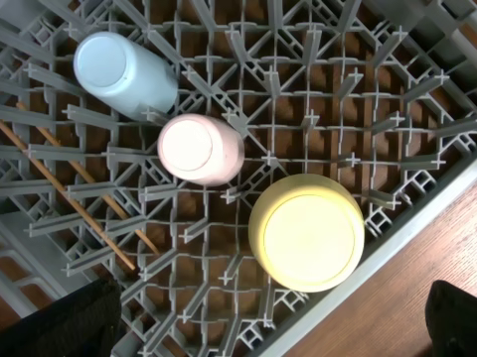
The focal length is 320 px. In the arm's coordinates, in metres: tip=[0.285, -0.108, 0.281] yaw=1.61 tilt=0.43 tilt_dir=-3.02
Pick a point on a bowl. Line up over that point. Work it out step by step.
Bowl: pixel (306, 231)
Where the gripper would land: (280, 215)
Gap right in the picture: about 0.023 m
Gap up in the picture: about -0.015 m
Picture right, in the arm's axes = (cos(yaw), sin(yaw)) = (cos(1.61), sin(1.61)) = (-0.039, 0.999)
Picture up, in the arm's axes = (-sin(yaw), cos(yaw)) = (-0.999, -0.039)
Move = gap right * picture right + gap up * picture up = 0.023 * (-0.039, 0.999) + (-0.015) * (-0.999, -0.039) = (0.014, 0.024) m
Target = tip + move = (0.285, -0.108) + (0.014, 0.024) = (0.299, -0.084) m
Distance to move = sqrt(0.014^2 + 0.024^2) = 0.028 m
Lined up to begin with (within 0.02 m)? 0.028 >= 0.02, so no
